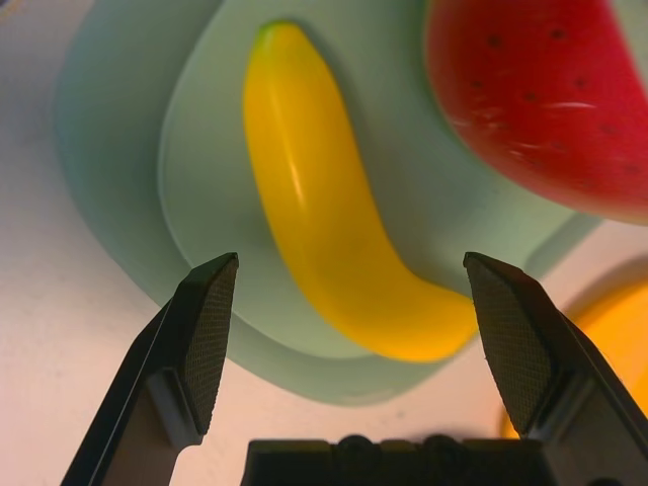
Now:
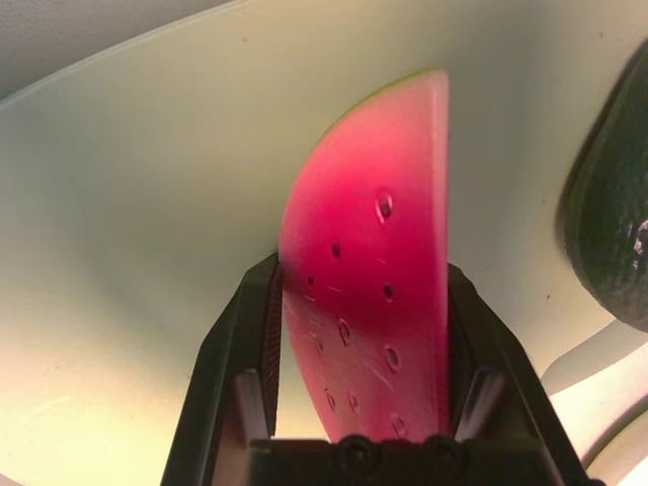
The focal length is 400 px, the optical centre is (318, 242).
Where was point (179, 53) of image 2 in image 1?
out of view
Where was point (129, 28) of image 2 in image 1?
out of view
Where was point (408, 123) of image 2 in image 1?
out of view
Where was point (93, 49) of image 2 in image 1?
out of view
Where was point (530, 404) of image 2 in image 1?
on the gripper
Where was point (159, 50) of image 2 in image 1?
out of view
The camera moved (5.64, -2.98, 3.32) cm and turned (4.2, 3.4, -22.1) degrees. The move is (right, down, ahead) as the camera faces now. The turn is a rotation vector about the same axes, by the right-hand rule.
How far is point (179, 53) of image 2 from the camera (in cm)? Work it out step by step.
Same point in image 1: out of view, so can't triangulate
Estimated depth ~ 8.9 cm
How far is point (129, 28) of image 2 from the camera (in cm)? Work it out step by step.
Same point in image 1: out of view, so can't triangulate
Estimated depth ~ 8.5 cm
